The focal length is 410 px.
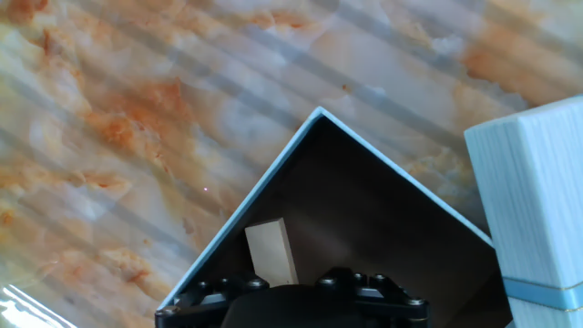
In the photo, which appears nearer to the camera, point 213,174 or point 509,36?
point 509,36

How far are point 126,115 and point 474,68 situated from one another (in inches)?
9.34

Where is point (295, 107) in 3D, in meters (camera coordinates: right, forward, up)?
(0.000, 0.276, 0.042)

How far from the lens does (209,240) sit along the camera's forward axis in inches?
11.52

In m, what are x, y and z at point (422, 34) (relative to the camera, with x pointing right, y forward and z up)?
(0.080, 0.259, 0.085)

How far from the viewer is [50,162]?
1.021 feet

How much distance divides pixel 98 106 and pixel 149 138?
46 millimetres

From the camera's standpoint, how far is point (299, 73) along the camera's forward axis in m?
0.274

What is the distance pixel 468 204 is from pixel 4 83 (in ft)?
1.141

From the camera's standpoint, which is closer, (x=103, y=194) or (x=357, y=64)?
(x=357, y=64)

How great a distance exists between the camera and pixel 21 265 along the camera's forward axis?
322 mm

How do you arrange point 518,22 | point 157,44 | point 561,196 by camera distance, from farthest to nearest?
1. point 157,44
2. point 518,22
3. point 561,196

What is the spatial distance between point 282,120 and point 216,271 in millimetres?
111

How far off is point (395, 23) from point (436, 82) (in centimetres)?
4.6

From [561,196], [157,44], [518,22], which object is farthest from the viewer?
[157,44]

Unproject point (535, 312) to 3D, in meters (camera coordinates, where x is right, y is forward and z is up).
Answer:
(0.103, 0.177, -0.061)

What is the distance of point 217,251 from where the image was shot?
27.7 cm

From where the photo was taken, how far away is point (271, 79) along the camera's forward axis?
27.8 cm

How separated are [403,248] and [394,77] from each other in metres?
0.110

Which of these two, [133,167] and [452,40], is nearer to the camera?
[452,40]

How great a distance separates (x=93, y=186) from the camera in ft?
1.004

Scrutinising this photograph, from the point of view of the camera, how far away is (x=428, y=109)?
261 millimetres

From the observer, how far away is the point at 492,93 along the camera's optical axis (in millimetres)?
254
